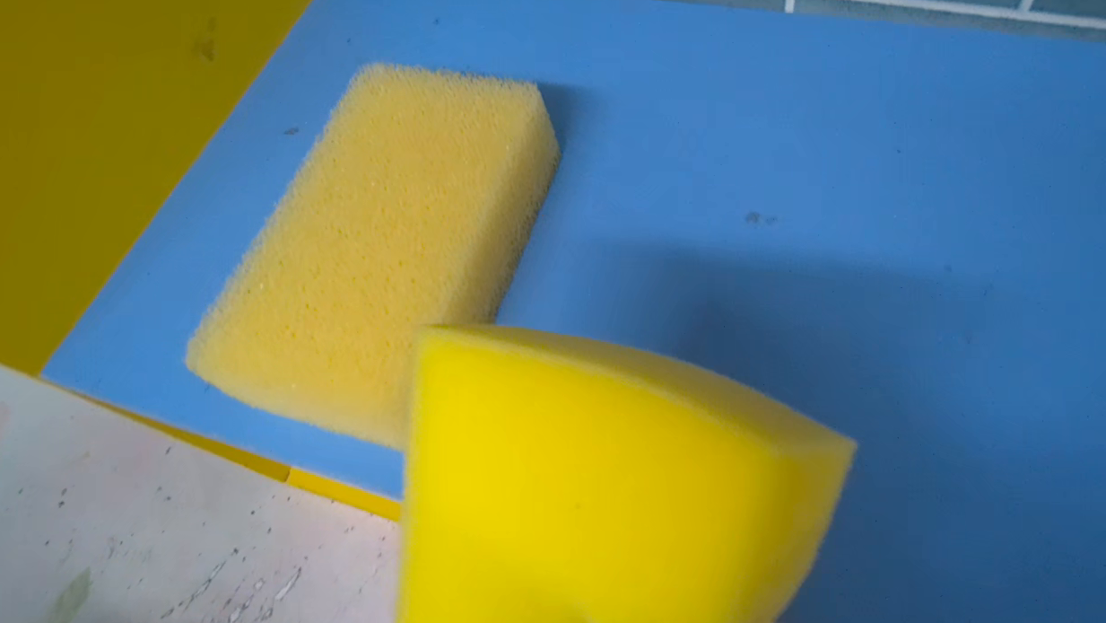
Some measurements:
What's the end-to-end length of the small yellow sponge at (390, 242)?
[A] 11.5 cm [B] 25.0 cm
A
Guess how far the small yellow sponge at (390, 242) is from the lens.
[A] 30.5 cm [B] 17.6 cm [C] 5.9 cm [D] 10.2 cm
B
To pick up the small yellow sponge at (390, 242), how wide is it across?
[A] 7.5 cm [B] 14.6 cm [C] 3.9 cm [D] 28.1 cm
A
